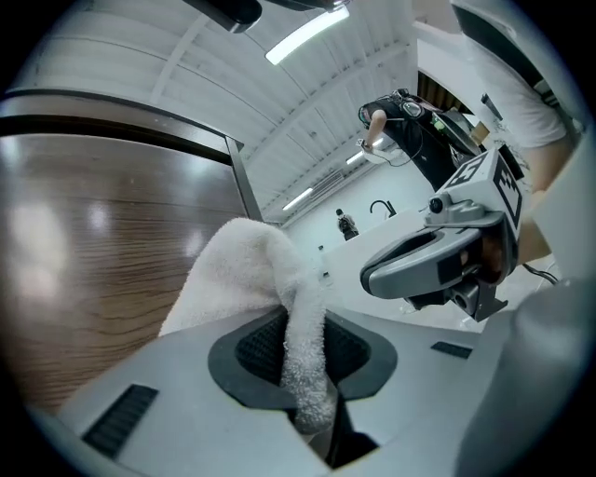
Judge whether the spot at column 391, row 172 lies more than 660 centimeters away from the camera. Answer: No
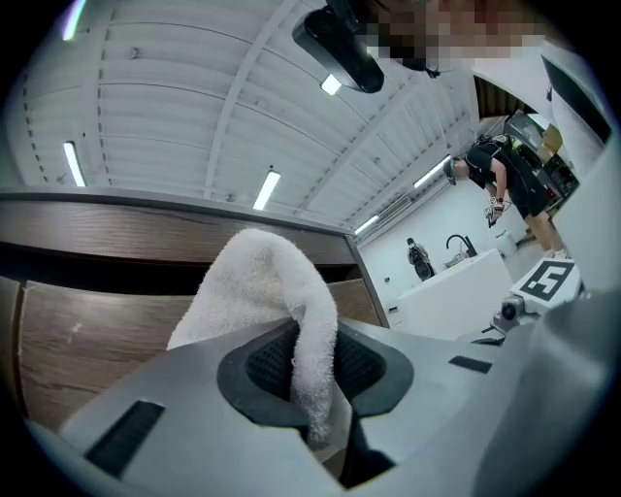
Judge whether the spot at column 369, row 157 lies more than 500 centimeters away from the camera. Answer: No
